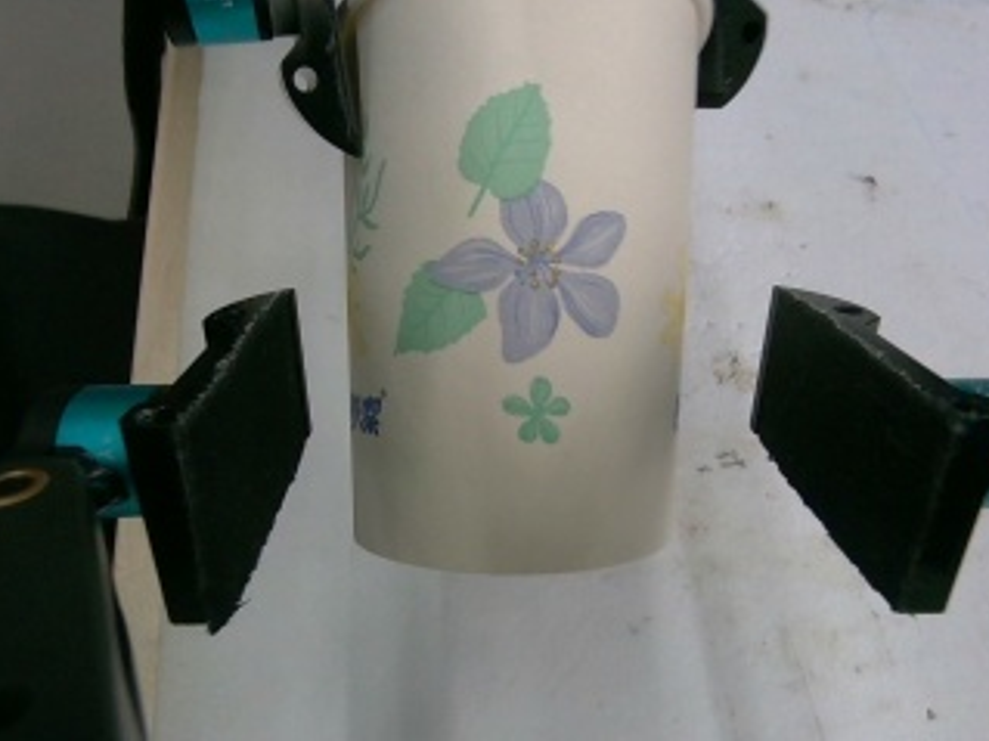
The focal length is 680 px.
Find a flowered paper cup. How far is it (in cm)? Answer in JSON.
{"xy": [519, 175], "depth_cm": 8.1}
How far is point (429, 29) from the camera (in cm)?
8.0
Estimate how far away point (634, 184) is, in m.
0.085
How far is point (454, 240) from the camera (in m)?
0.083
